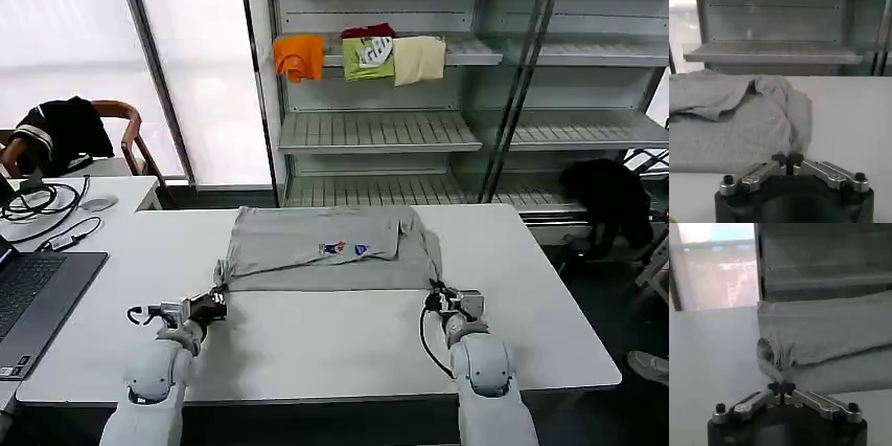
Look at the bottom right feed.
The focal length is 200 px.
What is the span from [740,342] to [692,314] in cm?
20.4

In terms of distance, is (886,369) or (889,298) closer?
(886,369)

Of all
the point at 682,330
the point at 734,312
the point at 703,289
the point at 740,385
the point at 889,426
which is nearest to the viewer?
the point at 889,426

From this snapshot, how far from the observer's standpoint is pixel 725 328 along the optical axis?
38.5 centimetres

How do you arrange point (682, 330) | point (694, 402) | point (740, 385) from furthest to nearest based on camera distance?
point (682, 330) > point (740, 385) > point (694, 402)

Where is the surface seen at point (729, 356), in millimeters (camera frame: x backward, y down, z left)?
(-292, 33, 76)

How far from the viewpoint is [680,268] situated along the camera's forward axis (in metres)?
1.492

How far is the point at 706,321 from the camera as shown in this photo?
16.68 inches

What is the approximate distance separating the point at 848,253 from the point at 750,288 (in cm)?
75.5

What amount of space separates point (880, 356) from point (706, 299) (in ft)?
5.092

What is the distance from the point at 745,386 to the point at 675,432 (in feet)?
0.276

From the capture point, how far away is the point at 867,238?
53.16 inches

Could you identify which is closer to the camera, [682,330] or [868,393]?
[868,393]

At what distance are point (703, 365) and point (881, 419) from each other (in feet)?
0.719

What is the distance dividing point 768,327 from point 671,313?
0.272 metres

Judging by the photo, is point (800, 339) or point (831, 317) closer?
point (800, 339)

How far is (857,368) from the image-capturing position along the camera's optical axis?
0.262m

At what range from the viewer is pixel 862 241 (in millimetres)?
1352

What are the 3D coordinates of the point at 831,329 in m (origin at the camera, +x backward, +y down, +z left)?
(-0.363, -0.009, -0.089)

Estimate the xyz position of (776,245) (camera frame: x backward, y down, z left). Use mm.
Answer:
(-1295, -577, 28)

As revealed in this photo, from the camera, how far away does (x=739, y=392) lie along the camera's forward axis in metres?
0.222

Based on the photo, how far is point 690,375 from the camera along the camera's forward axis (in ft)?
0.823

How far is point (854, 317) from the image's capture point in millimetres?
399
